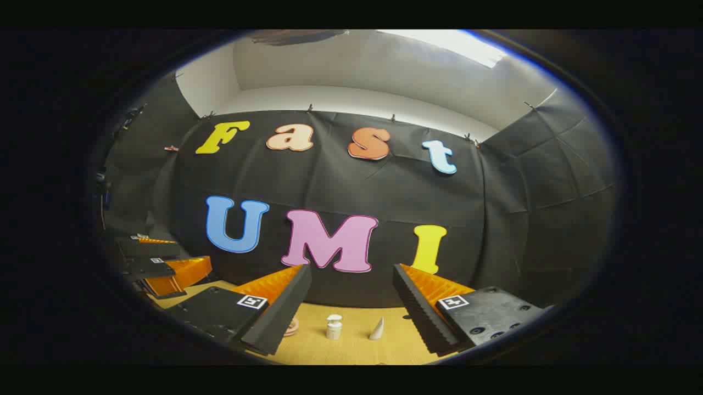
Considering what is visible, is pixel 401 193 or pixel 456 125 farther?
pixel 456 125

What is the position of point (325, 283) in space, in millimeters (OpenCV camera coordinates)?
(-109, 342, 617)

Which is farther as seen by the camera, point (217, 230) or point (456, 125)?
point (456, 125)

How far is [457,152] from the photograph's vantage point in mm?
750

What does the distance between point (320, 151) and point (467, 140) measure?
0.947m

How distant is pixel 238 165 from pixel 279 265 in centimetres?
55.1

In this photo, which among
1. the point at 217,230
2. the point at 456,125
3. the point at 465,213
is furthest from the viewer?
the point at 456,125

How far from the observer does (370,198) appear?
0.662 meters

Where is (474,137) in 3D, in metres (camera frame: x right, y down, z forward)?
(0.989, -0.673, 0.896)

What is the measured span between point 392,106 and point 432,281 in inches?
52.73

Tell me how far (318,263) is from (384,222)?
31.6 centimetres

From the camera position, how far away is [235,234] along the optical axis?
22.93 inches

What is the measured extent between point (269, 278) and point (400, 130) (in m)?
0.889

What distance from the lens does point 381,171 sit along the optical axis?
683 millimetres

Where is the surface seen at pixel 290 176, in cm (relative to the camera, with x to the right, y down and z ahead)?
(-25.3, -15.8, 63.8)

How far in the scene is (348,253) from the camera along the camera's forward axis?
62.7 centimetres

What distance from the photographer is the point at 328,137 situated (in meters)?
0.693

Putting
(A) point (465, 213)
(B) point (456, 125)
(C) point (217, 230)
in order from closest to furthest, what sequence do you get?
(C) point (217, 230) → (A) point (465, 213) → (B) point (456, 125)

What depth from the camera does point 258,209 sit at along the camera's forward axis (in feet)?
1.983

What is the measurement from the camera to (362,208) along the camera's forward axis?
2.141 feet

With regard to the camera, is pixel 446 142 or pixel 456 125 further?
pixel 456 125

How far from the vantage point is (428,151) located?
728 millimetres

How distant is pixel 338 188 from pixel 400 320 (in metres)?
0.744
